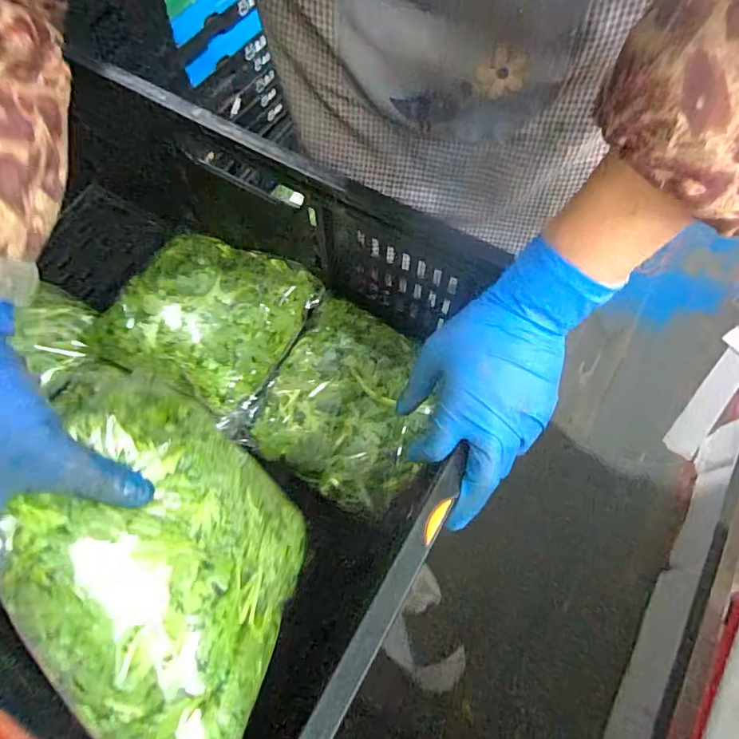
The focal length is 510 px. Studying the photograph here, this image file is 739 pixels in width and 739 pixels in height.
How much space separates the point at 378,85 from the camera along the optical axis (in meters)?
0.43

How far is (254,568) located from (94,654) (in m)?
0.09

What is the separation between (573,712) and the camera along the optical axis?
0.84 meters

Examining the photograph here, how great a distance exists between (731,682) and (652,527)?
0.37 metres

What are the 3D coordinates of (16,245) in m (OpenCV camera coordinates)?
(-0.171, -0.060, 0.245)

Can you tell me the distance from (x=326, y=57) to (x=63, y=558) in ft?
1.38

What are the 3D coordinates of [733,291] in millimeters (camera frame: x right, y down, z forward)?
(837, -179, 1169)

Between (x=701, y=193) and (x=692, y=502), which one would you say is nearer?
(x=701, y=193)

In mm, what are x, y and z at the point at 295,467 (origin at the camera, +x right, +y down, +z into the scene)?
(-66, 88, 457)

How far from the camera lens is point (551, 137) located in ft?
1.45

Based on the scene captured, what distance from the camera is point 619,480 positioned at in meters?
1.00

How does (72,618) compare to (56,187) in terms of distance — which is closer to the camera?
(72,618)

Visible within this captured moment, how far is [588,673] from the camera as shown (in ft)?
2.83

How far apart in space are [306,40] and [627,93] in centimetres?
30.6

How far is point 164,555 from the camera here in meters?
0.25

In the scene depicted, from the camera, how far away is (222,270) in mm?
528

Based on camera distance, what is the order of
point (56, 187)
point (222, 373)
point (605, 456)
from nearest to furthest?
1. point (56, 187)
2. point (222, 373)
3. point (605, 456)

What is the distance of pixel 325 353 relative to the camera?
0.50 meters

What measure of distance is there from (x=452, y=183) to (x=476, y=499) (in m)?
0.34

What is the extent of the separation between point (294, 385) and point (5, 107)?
0.31 metres

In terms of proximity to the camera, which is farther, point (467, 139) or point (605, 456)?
point (605, 456)

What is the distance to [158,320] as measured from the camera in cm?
48.2

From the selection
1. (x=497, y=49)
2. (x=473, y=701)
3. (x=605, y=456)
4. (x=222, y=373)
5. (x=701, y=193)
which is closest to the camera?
(x=701, y=193)
